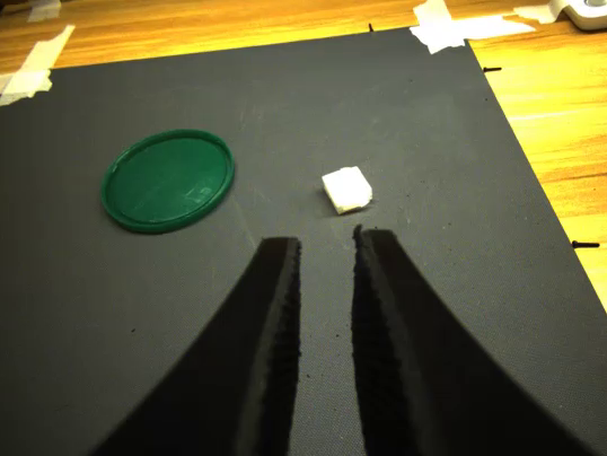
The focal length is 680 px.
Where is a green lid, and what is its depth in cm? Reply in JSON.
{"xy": [173, 176], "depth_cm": 38.6}
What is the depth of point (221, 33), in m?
0.51
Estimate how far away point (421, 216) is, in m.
0.35
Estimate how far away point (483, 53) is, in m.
0.45
